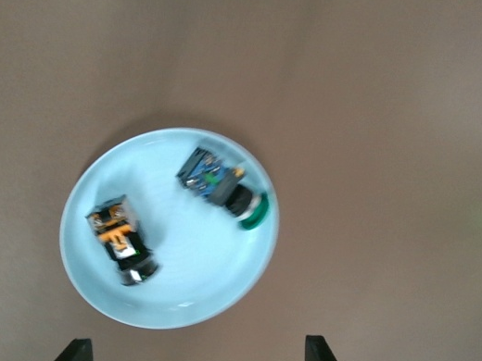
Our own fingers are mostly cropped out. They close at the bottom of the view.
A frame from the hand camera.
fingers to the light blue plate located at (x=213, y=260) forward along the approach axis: 18 centimeters
